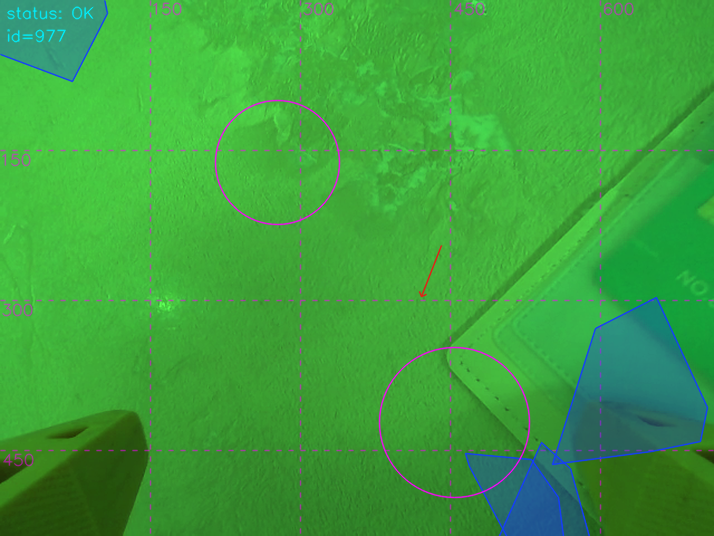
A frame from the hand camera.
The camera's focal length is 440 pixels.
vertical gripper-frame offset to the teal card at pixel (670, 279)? Up: 3 centimeters.
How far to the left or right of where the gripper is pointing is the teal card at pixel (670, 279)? Right: 7 centimeters.
